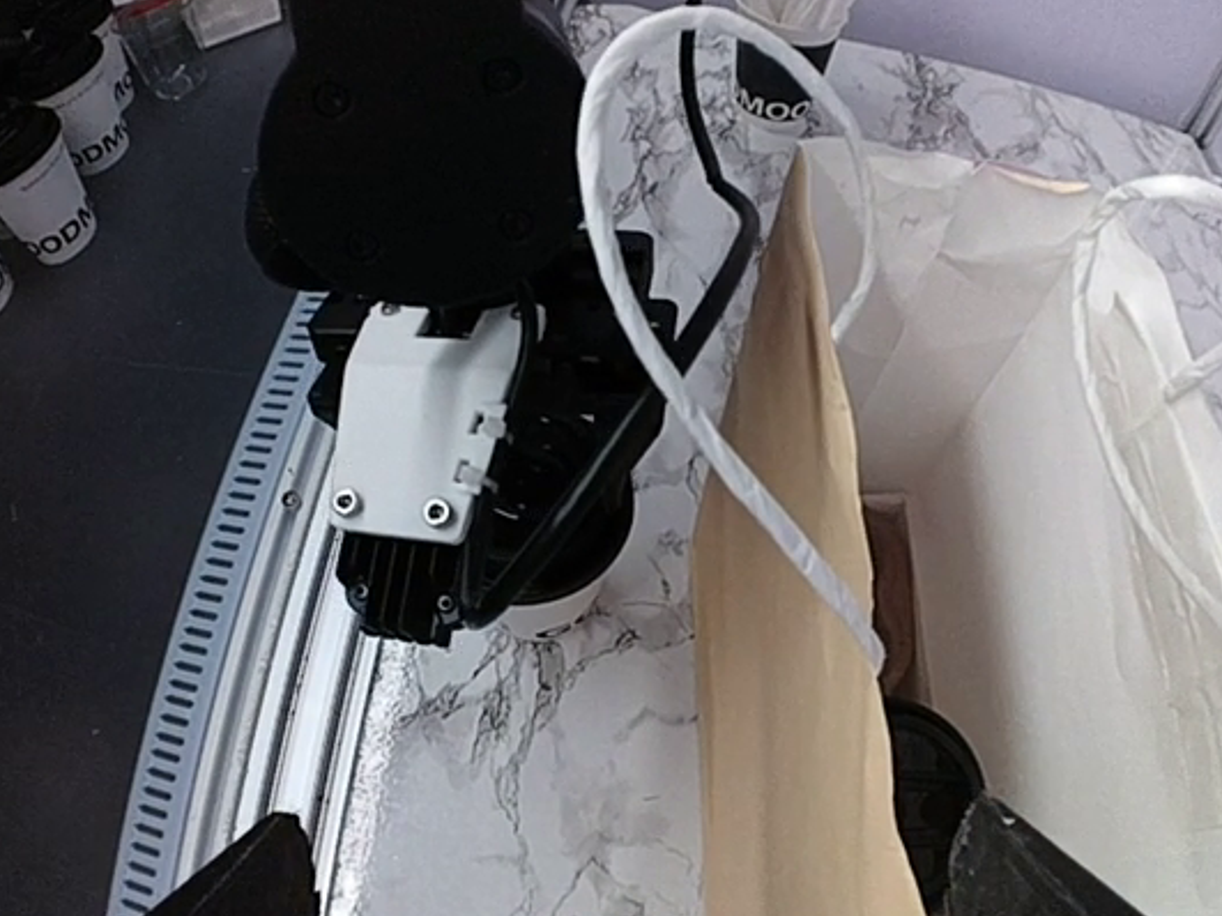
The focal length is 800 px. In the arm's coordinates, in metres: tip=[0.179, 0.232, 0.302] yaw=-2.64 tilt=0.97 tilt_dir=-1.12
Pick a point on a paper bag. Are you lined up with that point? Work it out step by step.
Paper bag: pixel (808, 878)
Going straight down, the gripper lands at: (588, 871)
Error right in the image ≈ 0.045 m
Error up in the image ≈ -0.004 m
Image right, in the arm's axes = (cos(yaw), sin(yaw)) = (cos(-2.64), sin(-2.64)) = (-0.877, -0.481)
Image up, in the arm's axes = (-sin(yaw), cos(yaw)) = (0.481, -0.877)
Move = error right · image right + error up · image up = 0.045 · (-0.877, -0.481) + (-0.004) · (0.481, -0.877) = (-0.041, -0.018) m
Goal = tip + move = (0.179, 0.232) + (-0.041, -0.018) = (0.138, 0.214) m
Length of the move = √((-0.041)² + (-0.018)²) = 0.045 m
Lined up (within 0.02 m)? 0.045 ≥ 0.02, so no
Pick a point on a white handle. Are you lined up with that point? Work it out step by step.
White handle: pixel (1181, 383)
Going straight down, the gripper lands at: (588, 871)
Error right in the image ≈ 0.152 m
Error up in the image ≈ 0.104 m
Image right, in the arm's axes = (cos(yaw), sin(yaw)) = (cos(-2.64), sin(-2.64)) = (-0.877, -0.481)
Image up, in the arm's axes = (-sin(yaw), cos(yaw)) = (0.481, -0.877)
Move = error right · image right + error up · image up = 0.152 · (-0.877, -0.481) + 0.104 · (0.481, -0.877) = (-0.083, -0.164) m
Goal = tip + move = (0.179, 0.232) + (-0.083, -0.164) = (0.096, 0.068) m
Length of the move = √((-0.083)² + (-0.164)²) = 0.184 m
Lined up (within 0.02 m)? 0.184 ≥ 0.02, so no
